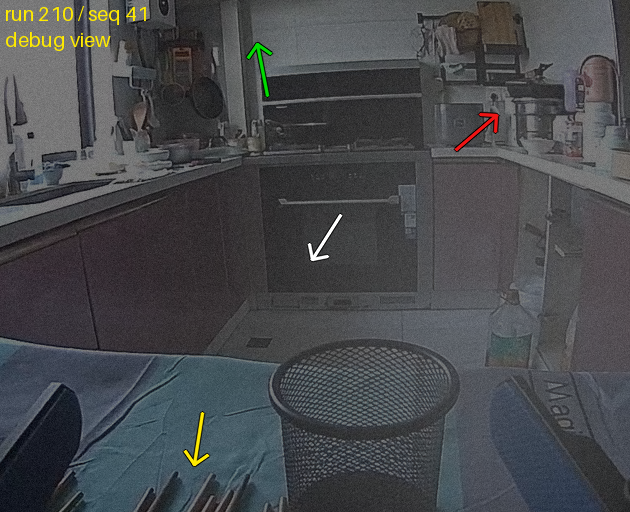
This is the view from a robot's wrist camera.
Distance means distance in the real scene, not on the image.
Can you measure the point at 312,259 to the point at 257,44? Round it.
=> Around 4 feet
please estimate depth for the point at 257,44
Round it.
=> Around 9 feet
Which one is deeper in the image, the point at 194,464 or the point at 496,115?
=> The point at 496,115
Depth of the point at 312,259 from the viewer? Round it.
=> Around 8 feet
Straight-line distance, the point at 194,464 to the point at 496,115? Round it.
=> Around 8 feet
